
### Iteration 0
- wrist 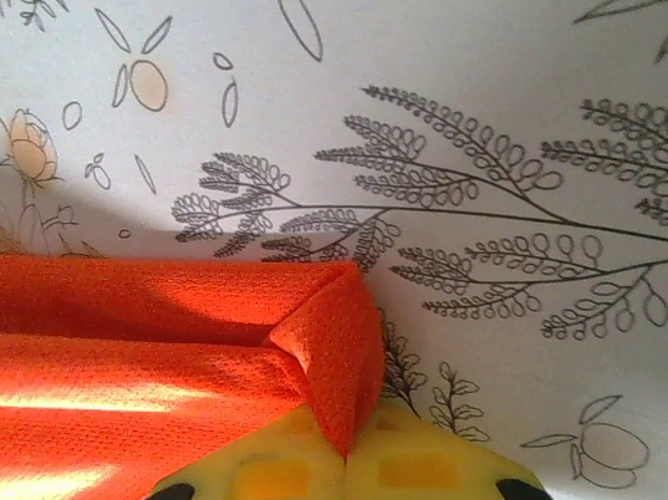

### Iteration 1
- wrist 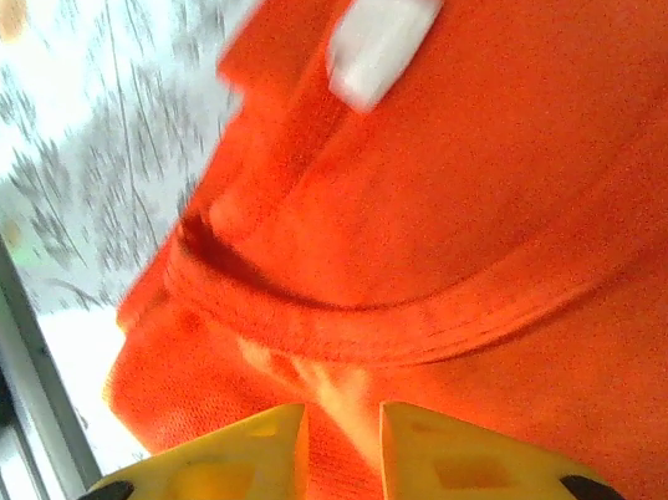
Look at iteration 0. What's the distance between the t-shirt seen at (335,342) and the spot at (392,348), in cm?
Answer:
1.4 centimeters
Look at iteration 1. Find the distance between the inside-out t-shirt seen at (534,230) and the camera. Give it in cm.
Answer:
10.4 centimeters
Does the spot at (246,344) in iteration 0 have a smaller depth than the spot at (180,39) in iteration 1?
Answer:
Yes
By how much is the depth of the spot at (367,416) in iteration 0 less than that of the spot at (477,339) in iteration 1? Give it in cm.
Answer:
2.4 centimeters
